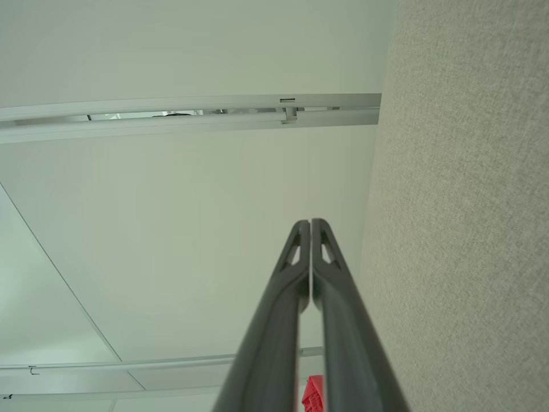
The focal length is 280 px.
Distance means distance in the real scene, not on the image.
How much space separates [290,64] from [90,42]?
425mm

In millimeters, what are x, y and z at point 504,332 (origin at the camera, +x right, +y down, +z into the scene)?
(141, 78, 157)

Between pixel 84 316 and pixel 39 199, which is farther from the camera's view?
pixel 84 316

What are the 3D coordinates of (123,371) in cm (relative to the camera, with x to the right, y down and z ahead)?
(-64.3, 70.8, 124.6)

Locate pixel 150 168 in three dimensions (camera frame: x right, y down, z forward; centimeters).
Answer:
(-31.7, -9.7, 75.8)

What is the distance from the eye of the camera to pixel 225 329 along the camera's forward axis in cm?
112.7

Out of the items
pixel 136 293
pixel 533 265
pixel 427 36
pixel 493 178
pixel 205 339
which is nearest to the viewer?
pixel 533 265

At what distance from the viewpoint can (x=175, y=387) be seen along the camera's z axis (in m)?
1.318

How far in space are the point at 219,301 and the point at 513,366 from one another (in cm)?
97.6

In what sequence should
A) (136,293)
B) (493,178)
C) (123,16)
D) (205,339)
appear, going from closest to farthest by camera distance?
(493,178)
(123,16)
(136,293)
(205,339)

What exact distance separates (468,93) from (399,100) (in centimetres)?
14.1

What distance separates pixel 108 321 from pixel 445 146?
1.260 meters

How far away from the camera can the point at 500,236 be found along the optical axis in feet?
0.519

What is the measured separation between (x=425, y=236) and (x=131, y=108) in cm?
68.8

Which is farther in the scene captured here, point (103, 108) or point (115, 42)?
point (103, 108)

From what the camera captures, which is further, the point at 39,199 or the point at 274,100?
the point at 39,199

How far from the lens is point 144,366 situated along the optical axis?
48.40 inches

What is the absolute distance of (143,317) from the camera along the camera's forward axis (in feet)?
3.544

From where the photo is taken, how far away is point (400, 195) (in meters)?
0.308

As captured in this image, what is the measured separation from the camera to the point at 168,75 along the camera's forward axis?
64.3 centimetres

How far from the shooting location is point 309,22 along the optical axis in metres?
0.570

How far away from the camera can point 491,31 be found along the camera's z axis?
0.520 feet

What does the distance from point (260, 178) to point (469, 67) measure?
610 millimetres
